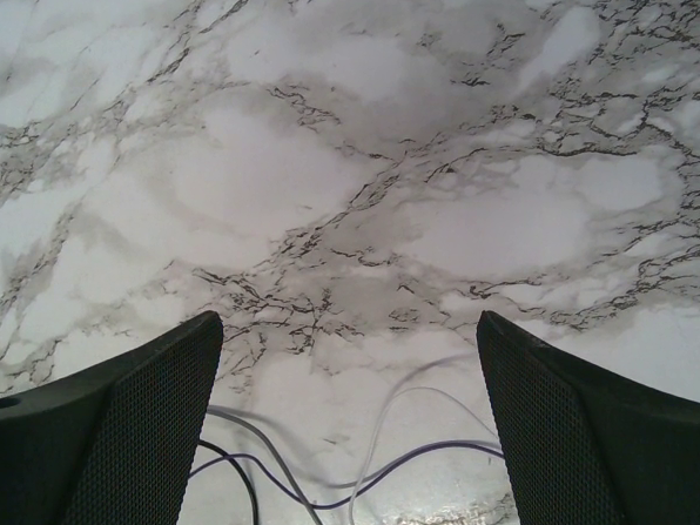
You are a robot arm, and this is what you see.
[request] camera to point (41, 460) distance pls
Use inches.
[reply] 2.6 inches, roughly.
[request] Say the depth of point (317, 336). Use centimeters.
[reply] Point (317, 336) sits about 23.4 centimeters away.
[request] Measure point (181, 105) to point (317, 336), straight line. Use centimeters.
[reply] Looks like 14.5 centimeters.
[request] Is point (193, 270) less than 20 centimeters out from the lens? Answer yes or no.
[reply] No.
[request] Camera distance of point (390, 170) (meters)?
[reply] It's about 0.220 meters away.
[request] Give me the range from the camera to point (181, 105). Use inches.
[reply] Roughly 9.9 inches from the viewpoint.
